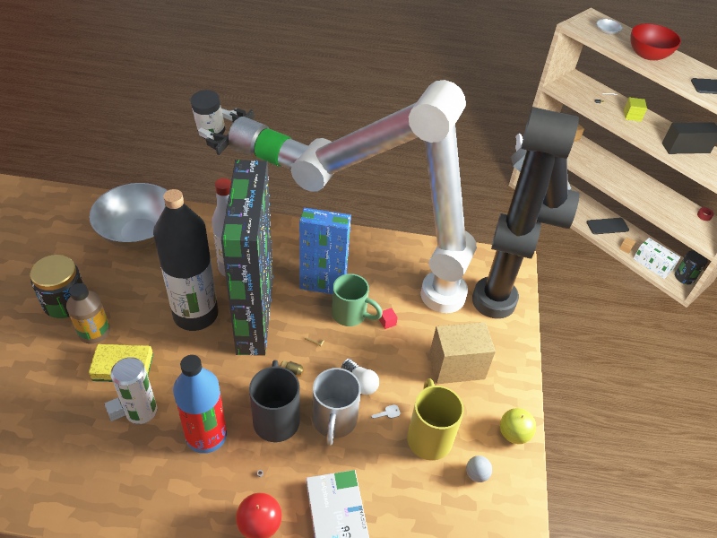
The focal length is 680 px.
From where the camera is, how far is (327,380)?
46.33 inches

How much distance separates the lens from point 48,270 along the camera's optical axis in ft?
4.131

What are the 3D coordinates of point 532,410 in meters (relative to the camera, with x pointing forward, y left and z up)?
(1.240, -0.318, -0.257)

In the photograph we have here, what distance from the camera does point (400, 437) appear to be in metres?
1.188

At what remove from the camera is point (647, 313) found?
240.2 cm

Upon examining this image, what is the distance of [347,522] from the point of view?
1.063m

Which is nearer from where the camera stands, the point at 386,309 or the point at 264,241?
the point at 264,241

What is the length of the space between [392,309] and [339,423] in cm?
28.5

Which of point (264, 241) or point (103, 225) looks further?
point (103, 225)

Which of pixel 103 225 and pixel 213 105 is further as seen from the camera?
pixel 103 225

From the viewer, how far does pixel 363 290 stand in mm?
1338

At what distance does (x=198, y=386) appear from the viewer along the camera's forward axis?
1020 mm

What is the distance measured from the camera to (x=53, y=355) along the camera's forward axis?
1254mm

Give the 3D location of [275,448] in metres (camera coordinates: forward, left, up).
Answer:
(1.159, 0.141, -0.306)

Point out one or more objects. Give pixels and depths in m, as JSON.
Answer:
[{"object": "jar", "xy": [55, 283], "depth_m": 1.239}, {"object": "mug", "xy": [335, 395], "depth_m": 1.221}, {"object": "box", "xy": [461, 352], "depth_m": 1.202}]

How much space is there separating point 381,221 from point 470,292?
1.238 meters

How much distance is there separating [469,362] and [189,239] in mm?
535

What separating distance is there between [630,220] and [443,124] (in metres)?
1.906
